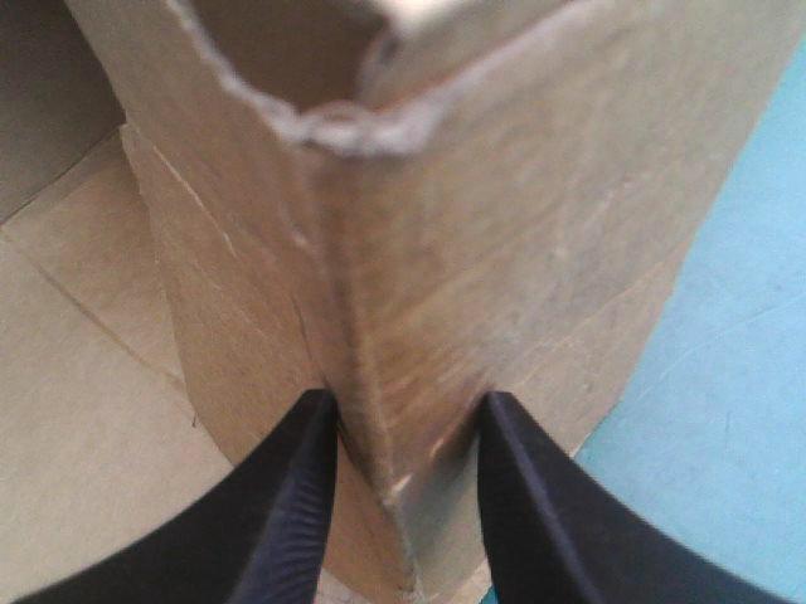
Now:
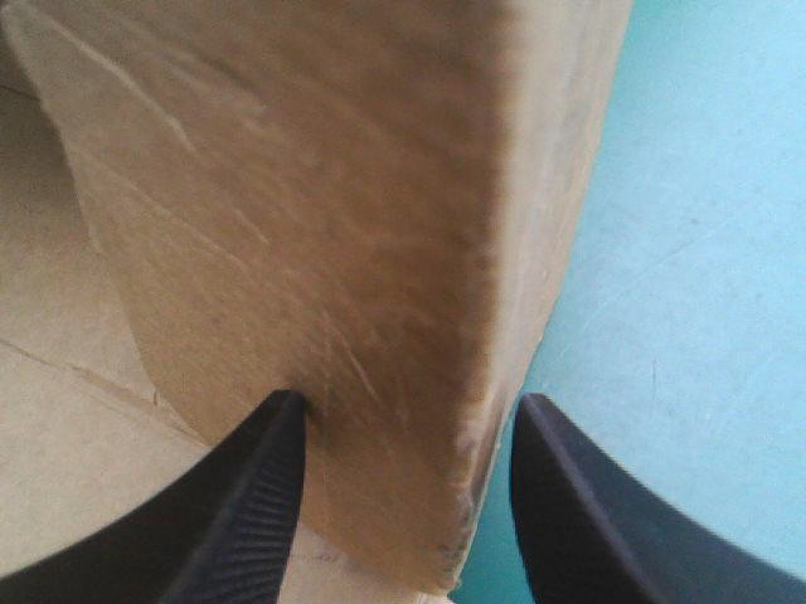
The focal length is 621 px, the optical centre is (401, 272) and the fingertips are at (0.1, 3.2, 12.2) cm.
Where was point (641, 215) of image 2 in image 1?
[728, 276]
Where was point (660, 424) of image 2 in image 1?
[729, 473]
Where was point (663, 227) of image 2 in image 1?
[747, 289]
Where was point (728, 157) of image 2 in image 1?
out of view
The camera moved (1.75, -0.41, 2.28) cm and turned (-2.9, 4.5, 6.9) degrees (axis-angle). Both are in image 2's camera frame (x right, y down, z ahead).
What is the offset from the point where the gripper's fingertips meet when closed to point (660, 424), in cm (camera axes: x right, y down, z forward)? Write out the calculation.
Match in image 1: (729, 473)
Lens distortion: small
Without the rotation = (729, 473) rotated by (2.9, -4.5, -6.9) degrees = (684, 396)
Disparity in y = 396 - 424 = -28 px
Pixels from centre = 396 - 272 = 124 px
Depth = (focal length * move down - pixels from centre * move ahead) / disparity = (621 * (-0.41) - 124 * 2.28) / (-28) = (-254.61 - 282.72) / (-28) = -537.33 / (-28) = 19.2 cm
Right of the camera = (x - centre x) * depth / focal length = (660 - 401) * 19.2 / 621 = 8.0 cm
Down from the camera = (y - centre y) * depth / focal length = (424 - 272) * 19.2 / 621 = 4.7 cm
From the fingertips = (right, down, depth) - fingertips = (8.0, 4.7, 19.2) - (0.1, 3.2, 12.2) = (7.9, 1.5, 7.0) cm
Is that point where the fingertips would close? no
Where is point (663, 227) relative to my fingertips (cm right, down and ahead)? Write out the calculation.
Match in image 1: (747, 289)
Lens distortion: small
Without the rotation = (747, 289) rotated by (2.9, -4.5, -6.9) degrees = (684, 220)
Disparity in x = 684 - 663 = 21 px
Pixels from centre = 684 - 401 = 283 px
Depth = (focal length * move right - pixels from centre * move ahead) / disparity = (621 * 1.75 - 283 * 2.28) / 21 = (1086.75 - 645.24) / 21 = 441.51 / 21 = 21.0 cm
Right of the camera = (x - centre x) * depth / focal length = (663 - 401) * 21.0 / 621 = 8.9 cm
Down from the camera = (y - centre y) * depth / focal length = (227 - 272) * 21.0 / 621 = -1.5 cm
From the fingertips = (right, down, depth) - fingertips = (8.9, -1.5, 21.0) - (0.1, 3.2, 12.2) = (8.8, -4.7, 8.8) cm
Is that point where the fingertips would close? no
